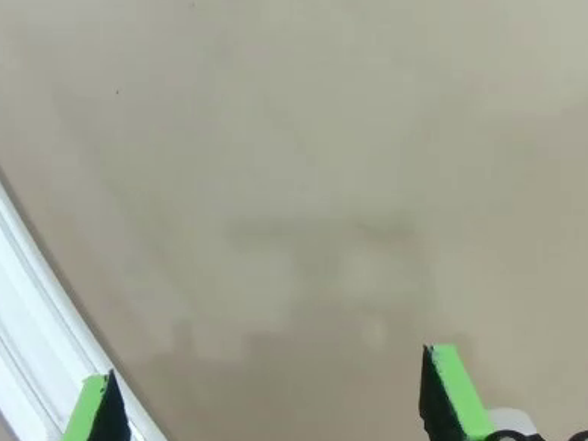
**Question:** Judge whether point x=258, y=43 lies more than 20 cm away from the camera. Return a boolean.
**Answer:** true

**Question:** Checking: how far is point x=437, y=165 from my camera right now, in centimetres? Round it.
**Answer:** approx. 25 cm

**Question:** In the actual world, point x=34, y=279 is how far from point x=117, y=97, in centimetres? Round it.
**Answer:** approx. 10 cm

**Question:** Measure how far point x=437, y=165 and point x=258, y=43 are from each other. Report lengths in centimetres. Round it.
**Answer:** approx. 10 cm

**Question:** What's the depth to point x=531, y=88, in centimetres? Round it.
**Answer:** approx. 25 cm

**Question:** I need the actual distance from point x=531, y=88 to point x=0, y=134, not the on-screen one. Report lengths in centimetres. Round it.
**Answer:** approx. 27 cm

